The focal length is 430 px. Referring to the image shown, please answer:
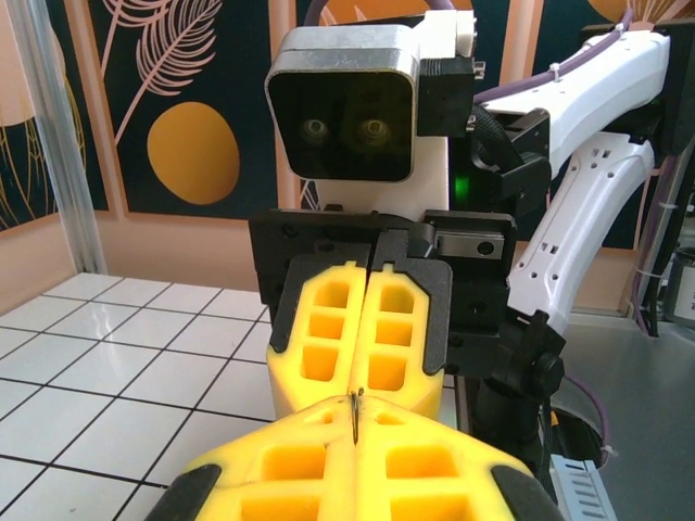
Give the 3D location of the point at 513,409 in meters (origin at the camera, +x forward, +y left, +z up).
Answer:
(0.409, -0.160, -0.141)

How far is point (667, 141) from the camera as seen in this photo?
1.255 ft

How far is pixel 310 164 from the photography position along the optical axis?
5.67 inches

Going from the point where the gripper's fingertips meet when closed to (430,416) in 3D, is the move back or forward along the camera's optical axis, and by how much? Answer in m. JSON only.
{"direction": "forward", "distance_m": 0.022}

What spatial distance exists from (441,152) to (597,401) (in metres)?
0.476

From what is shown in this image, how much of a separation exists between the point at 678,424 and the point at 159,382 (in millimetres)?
612

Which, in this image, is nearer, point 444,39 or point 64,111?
point 444,39

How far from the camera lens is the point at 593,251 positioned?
39.7cm

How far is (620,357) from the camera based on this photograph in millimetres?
596

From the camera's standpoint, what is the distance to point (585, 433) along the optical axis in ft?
1.533

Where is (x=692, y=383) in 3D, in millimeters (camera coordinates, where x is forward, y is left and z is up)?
(546, -445, -155)

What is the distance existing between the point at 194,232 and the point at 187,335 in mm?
256

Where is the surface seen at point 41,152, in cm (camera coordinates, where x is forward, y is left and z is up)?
(76.8, 54.9, 20.0)

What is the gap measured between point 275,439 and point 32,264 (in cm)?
88.7

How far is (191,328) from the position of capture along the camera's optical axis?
2.129 ft

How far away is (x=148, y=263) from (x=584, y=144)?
781 mm

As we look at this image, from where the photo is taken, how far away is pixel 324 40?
0.121 m

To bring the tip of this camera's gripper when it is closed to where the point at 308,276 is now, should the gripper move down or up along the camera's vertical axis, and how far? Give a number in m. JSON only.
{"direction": "up", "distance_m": 0.030}

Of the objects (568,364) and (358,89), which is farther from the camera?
(568,364)

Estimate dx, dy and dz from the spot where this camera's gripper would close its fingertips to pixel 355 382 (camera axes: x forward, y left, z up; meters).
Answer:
(0.021, -0.001, 0.002)

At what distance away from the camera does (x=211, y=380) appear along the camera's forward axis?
54.0 cm

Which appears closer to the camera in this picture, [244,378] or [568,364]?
[244,378]

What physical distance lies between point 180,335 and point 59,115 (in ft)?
1.565

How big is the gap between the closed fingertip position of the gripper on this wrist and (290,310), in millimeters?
46

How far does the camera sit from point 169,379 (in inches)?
21.31

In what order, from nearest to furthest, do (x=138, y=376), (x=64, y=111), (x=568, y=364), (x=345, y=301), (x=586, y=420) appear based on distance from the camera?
1. (x=345, y=301)
2. (x=586, y=420)
3. (x=138, y=376)
4. (x=568, y=364)
5. (x=64, y=111)

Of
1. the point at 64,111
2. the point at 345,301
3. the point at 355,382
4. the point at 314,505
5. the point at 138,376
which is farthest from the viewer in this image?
the point at 64,111
